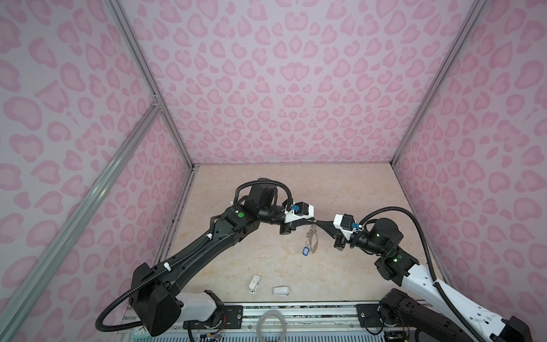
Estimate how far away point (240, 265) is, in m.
0.871
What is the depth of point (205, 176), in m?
1.183
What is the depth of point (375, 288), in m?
0.814
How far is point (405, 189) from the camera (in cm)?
116.3
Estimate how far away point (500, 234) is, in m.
0.686
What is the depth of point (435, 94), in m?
0.910
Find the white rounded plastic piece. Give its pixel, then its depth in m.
(280, 290), 0.786 m
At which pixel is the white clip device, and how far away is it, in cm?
(253, 285), 78.4 cm
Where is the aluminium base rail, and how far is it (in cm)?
(317, 321), 74.3 cm
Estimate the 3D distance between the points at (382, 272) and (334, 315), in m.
0.312
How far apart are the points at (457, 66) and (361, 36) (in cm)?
38.9
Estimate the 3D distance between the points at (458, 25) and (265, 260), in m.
1.125
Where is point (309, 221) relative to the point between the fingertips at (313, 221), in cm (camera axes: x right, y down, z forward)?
-1.6, -0.3, -2.3
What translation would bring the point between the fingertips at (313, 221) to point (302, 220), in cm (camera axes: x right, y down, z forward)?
-3.8, -0.9, -4.0
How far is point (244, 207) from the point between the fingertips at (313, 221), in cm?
22.3
